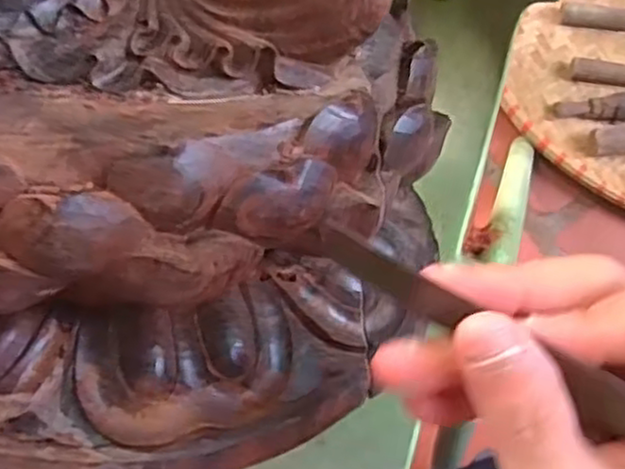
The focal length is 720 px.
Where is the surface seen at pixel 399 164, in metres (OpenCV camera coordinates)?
(0.030, -0.024, 0.245)

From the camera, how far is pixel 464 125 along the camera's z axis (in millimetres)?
419

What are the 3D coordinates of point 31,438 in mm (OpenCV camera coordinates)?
(-90, 66, 247)

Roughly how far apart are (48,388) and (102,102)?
0.318 feet

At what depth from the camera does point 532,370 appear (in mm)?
158

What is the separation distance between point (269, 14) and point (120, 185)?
0.232 feet

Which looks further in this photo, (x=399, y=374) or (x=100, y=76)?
(x=100, y=76)

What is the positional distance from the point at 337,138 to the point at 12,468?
15.2 cm

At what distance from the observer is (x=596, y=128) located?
2.141ft

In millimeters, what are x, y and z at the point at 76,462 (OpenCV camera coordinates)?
(-75, 73, 244)

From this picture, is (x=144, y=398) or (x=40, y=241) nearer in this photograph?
(x=40, y=241)

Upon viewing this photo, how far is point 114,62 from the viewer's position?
9.05 inches

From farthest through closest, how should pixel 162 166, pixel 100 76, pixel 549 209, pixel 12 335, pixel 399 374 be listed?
pixel 549 209, pixel 12 335, pixel 100 76, pixel 162 166, pixel 399 374

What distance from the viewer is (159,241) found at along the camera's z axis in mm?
210

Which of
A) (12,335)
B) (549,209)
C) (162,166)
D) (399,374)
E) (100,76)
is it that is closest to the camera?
(399,374)

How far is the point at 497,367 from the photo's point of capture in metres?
0.159

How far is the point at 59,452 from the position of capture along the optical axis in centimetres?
24.5

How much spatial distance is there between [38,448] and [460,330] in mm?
155

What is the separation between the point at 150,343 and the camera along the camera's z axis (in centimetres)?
24.7

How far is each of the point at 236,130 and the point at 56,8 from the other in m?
0.079

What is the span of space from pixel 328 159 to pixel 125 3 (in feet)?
0.293

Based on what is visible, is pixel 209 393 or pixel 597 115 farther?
pixel 597 115

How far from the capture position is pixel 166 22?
0.237 metres
